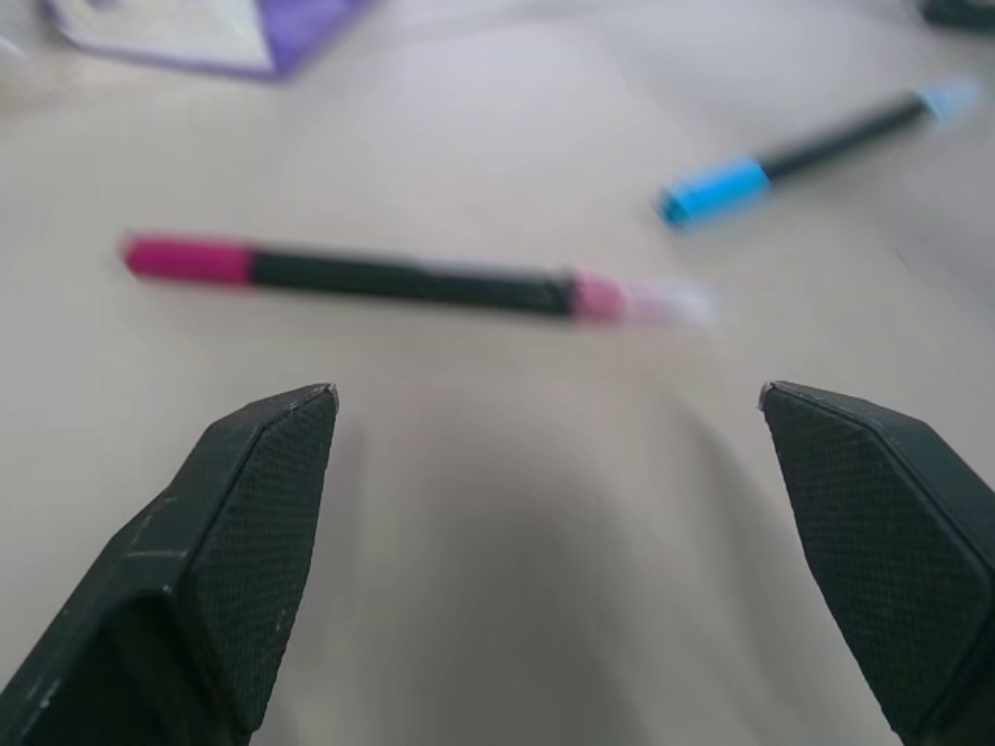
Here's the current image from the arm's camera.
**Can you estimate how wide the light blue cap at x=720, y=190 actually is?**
1.1 cm.

